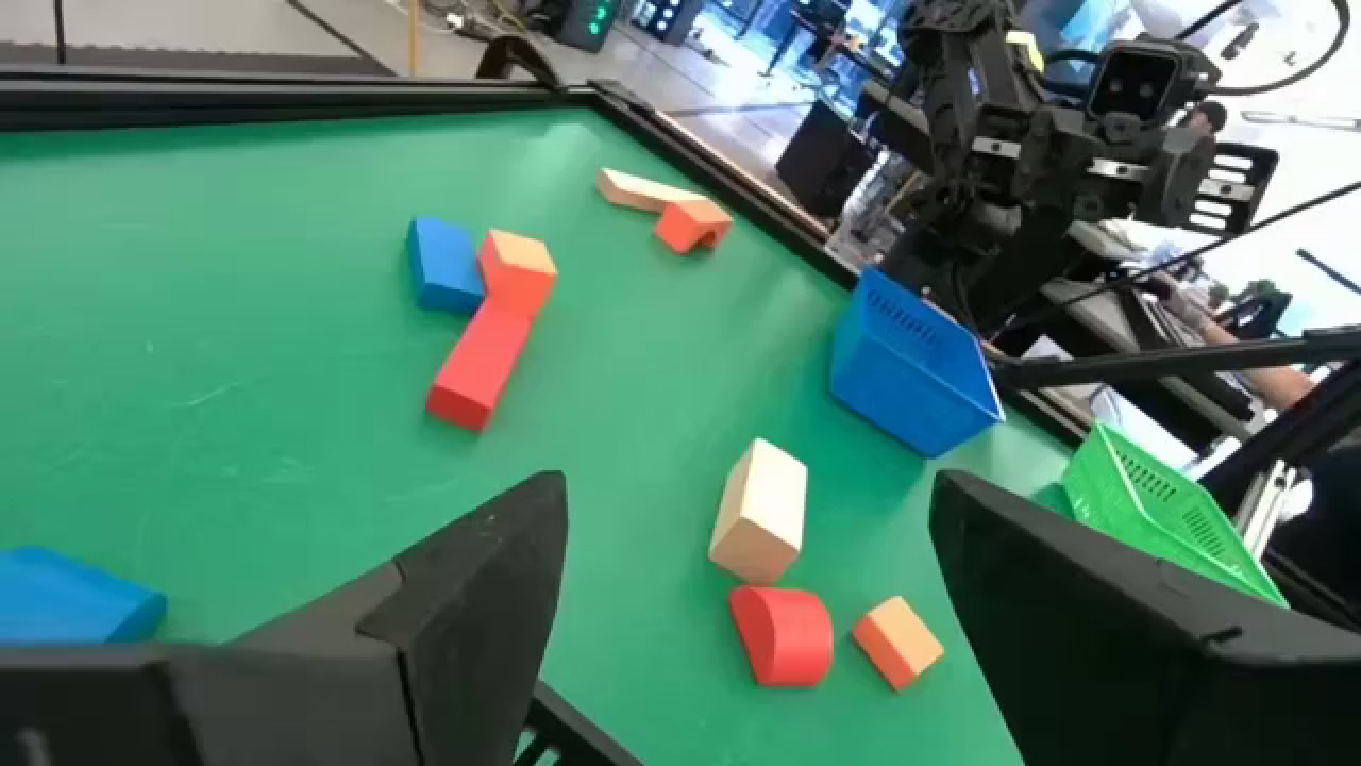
the depth at the salmon-pink block at column 517, row 267? Use m. Answer in JSON.

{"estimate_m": 0.339}

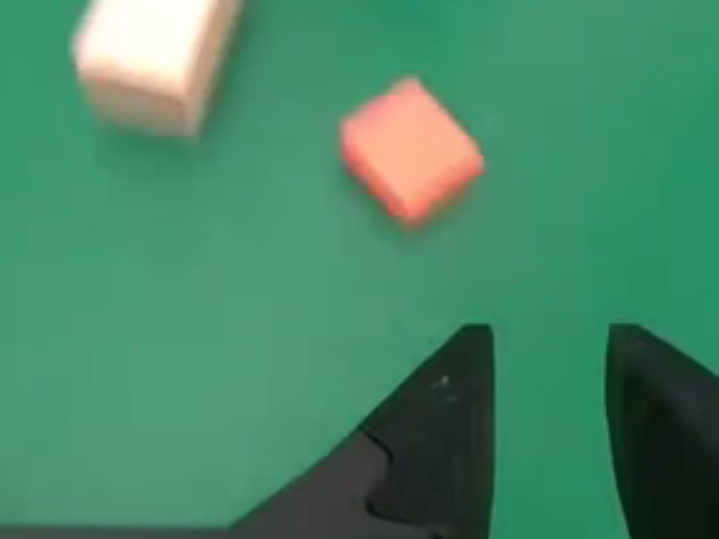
the depth at the salmon-pink block at column 409, row 151? Use m. Answer in JSON.

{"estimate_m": 0.245}

